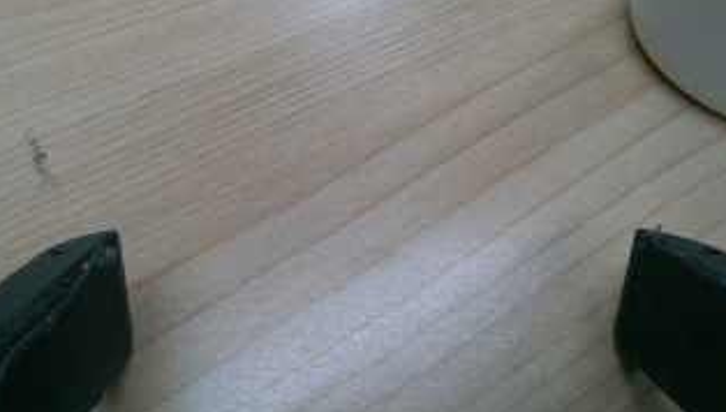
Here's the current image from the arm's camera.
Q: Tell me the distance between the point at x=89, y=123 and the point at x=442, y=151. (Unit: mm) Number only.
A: 89
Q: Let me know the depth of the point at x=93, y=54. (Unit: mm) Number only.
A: 129
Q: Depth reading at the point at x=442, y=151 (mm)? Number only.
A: 129
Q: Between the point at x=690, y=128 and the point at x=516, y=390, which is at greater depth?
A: point at x=690, y=128
